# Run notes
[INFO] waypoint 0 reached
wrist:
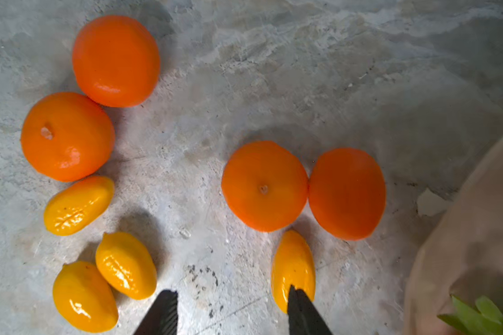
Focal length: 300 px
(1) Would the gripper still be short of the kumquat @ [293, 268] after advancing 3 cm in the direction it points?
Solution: Yes.
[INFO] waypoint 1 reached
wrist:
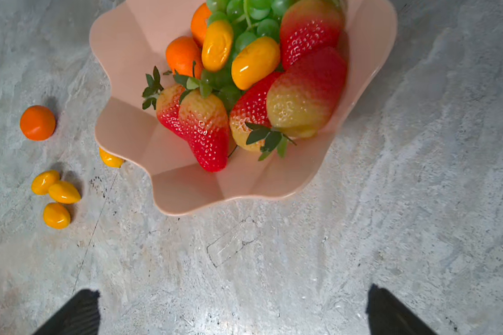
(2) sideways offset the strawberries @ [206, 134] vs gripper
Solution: Estimate: 1.4 cm left.
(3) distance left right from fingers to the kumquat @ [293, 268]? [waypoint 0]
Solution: 3.4 cm right.
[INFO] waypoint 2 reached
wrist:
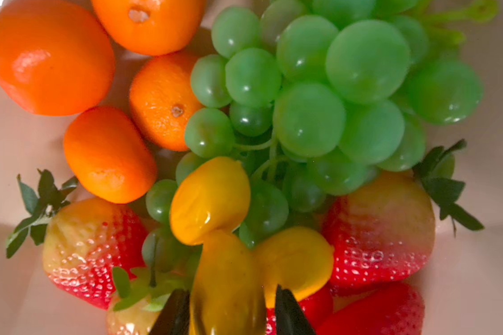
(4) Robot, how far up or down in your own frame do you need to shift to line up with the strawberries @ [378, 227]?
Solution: Just 1.0 cm up.
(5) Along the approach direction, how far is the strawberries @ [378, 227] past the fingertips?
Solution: That'd be 2.1 cm.
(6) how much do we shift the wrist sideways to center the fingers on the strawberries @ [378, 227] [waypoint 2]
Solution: About 5.5 cm right, I think.
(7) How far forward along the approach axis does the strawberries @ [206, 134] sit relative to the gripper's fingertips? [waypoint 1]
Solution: 13.4 cm along the approach axis.
